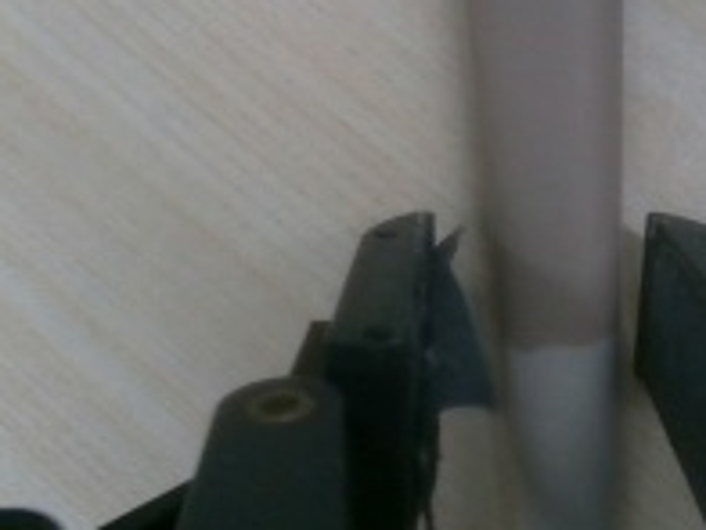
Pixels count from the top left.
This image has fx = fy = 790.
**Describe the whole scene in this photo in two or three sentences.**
A black gripper reaches in from the bottom and right edges over a pale, wood-grained surface. Between its two jaws lies a smooth cylindrical object, dull pinkish-brown along most of its length and pale grey toward the bottom. The picture is slightly blurry.

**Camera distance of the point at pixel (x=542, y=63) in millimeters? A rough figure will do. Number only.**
101

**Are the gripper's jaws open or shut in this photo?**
The gripper's jaws are open.

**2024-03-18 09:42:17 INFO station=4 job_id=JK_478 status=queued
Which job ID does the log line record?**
JK_478

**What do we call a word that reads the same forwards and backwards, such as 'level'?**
It is called a palindrome.

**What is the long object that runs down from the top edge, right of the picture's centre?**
A smooth two-tone cylinder

